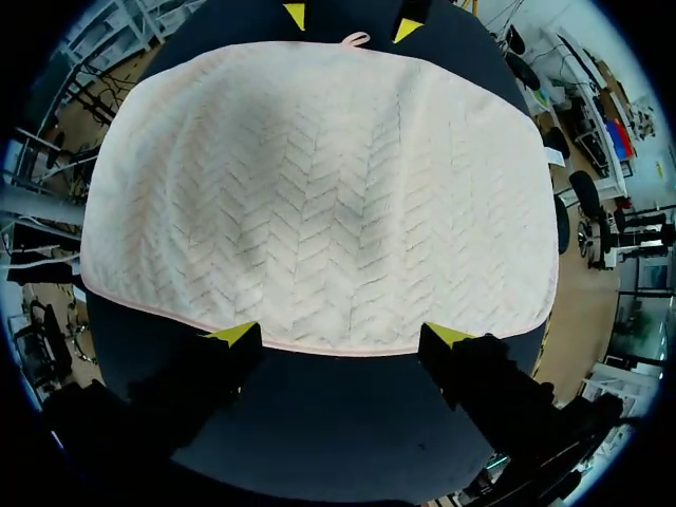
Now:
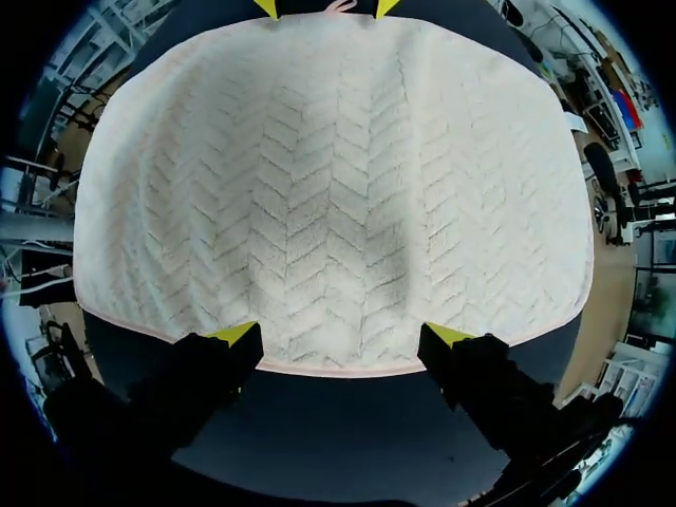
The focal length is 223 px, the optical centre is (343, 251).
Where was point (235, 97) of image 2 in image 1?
[259, 119]
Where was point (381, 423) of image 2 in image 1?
[362, 400]
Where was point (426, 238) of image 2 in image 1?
[404, 250]
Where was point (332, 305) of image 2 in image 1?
[329, 296]
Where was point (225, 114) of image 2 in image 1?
[251, 133]
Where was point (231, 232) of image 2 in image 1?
[253, 234]
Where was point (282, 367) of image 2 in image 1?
[285, 344]
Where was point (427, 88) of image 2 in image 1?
[419, 128]
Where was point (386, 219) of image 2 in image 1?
[375, 234]
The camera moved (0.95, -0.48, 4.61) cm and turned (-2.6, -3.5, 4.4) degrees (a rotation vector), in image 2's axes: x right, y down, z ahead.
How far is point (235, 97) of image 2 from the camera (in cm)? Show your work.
Same point in image 1: (259, 119)
Lens distortion: too large to triangulate
Depth ~ 14.6 cm
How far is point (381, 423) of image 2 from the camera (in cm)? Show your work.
Same point in image 1: (362, 400)
Lens distortion: too large to triangulate
Depth ~ 14.0 cm
